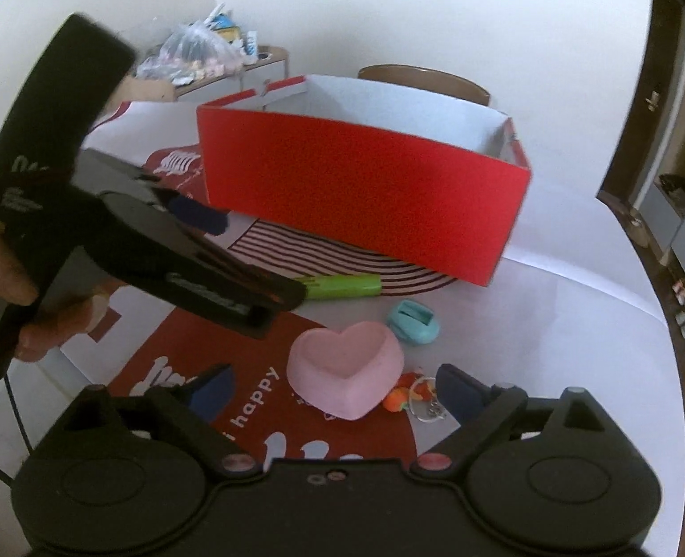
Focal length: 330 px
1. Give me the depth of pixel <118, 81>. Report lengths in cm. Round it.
7 centimeters or so.
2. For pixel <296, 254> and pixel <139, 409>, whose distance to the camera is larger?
My answer is pixel <296, 254>.
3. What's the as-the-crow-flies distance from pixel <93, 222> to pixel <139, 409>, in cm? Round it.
Somewhere around 7 centimeters.
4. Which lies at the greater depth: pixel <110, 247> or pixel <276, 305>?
pixel <276, 305>
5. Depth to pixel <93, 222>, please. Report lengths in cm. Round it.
Close to 9 centimeters.
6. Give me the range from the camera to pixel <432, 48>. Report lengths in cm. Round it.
The camera is 90 centimeters from pixel <432, 48>.
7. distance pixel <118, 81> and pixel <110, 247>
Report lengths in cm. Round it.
I get 6 centimeters.
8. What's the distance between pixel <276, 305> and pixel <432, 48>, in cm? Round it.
That's roughly 115 centimeters.
